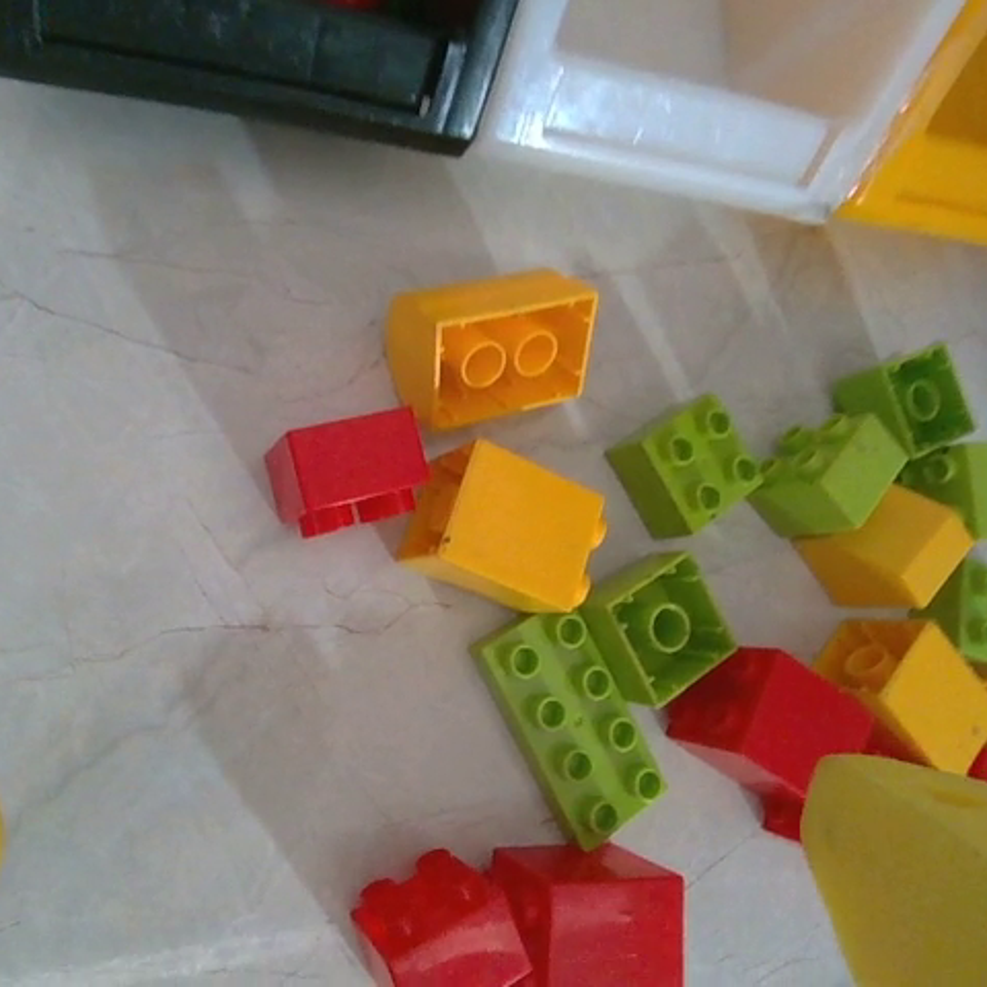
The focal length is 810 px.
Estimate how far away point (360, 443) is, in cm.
18.8
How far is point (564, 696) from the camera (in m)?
0.220
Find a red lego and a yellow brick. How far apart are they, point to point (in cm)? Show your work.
Red lego: at (348, 471), depth ~ 18.6 cm
Yellow brick: at (480, 350), depth ~ 21.1 cm
Difference across the image ~ 4.6 cm
Depth difference = 21.1 - 18.6 = 2.5 cm
Total distance = sqrt(difference across the image**2 + depth difference**2) = sqrt(4.6**2 + 2.5**2) = 5.2 cm
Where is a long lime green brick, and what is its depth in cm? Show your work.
Position in the image: (572, 724)
Edges: (518, 622), (623, 822)
Apparent span = sqrt((623 - 518)**2 + (822 - 622)**2) = 226 px
Real span ~ 6.1 cm
Depth = focal length * real span / apparent span = 810 * 6.1 / 226 = 21.9 cm
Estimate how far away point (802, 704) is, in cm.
21.8
